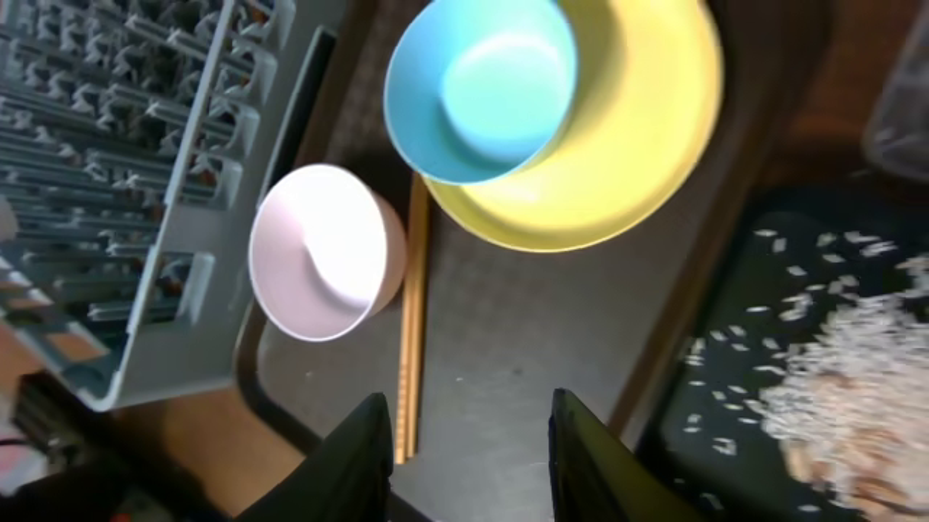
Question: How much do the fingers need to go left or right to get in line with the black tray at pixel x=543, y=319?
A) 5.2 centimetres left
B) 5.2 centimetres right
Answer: B

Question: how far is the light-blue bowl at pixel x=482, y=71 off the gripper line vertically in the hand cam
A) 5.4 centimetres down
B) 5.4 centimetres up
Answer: B

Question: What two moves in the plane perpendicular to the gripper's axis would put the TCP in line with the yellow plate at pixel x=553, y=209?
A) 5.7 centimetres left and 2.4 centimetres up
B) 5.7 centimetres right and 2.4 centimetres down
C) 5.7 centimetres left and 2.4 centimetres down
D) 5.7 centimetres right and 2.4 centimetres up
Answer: B

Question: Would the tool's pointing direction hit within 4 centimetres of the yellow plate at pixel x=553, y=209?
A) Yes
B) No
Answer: B

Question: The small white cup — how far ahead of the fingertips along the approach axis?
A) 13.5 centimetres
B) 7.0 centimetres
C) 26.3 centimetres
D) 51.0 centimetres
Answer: C

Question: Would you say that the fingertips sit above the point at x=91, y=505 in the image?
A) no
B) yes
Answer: B

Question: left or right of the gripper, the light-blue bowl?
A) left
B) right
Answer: B

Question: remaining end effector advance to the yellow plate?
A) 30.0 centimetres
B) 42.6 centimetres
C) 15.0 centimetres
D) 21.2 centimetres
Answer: D

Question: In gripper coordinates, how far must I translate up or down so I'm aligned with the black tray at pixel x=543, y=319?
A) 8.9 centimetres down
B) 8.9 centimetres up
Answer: A

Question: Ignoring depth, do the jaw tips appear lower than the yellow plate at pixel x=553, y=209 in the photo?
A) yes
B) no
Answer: A

